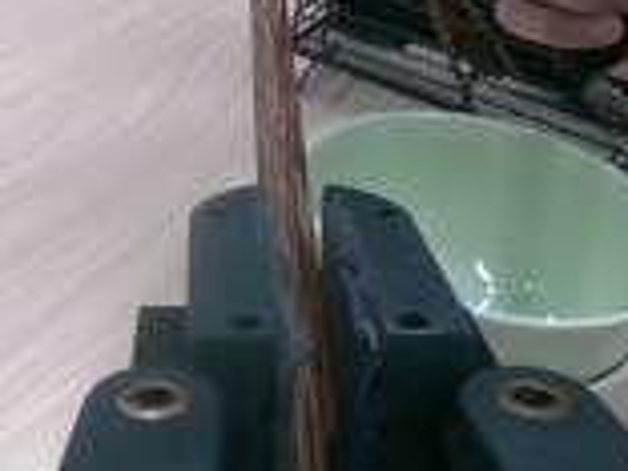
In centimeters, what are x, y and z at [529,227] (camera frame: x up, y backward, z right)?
(0.3, -33.6, 7.9)

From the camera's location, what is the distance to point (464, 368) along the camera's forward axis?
0.079 m

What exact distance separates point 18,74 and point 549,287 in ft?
0.979

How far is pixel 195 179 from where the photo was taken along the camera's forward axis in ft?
1.377

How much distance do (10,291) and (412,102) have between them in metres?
0.300

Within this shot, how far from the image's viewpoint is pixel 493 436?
0.224 ft

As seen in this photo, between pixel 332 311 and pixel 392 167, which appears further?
pixel 392 167

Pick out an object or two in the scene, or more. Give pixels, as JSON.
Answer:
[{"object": "chopstick", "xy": [271, 26]}]

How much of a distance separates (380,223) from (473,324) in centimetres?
2.1

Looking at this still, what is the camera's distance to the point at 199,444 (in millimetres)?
65

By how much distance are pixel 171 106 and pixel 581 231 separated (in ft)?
0.778

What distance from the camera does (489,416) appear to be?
0.233 ft

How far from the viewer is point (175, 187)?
409 mm

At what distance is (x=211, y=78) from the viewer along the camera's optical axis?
513 mm

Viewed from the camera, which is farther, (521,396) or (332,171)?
(332,171)

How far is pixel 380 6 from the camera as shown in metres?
0.559

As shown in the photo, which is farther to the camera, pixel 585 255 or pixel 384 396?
pixel 585 255

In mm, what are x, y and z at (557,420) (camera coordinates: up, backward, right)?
(-14, -71, 19)
